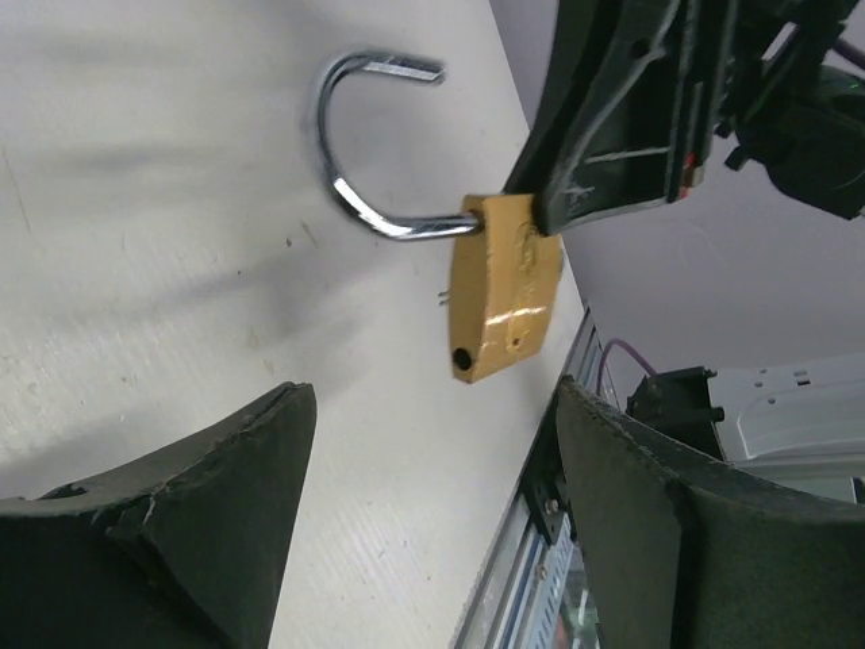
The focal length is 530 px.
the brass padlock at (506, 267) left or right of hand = Right.
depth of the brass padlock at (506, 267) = 7.3 inches.
